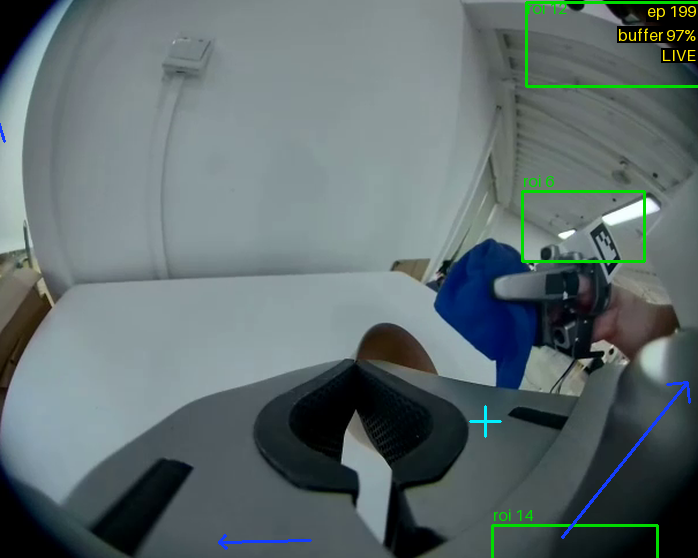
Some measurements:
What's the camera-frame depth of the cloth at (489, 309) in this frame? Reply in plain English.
Close to 15 cm.
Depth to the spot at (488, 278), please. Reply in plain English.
Roughly 16 cm from the viewpoint.
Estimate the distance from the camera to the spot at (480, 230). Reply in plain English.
Estimated at 350 cm.
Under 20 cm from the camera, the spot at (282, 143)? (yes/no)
No.
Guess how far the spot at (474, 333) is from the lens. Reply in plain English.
The camera is 16 cm from the spot at (474, 333).
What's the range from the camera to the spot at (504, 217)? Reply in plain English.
I'd say 365 cm.
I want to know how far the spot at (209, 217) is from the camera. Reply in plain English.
I'd say 35 cm.
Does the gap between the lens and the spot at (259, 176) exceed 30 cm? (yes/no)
Yes.
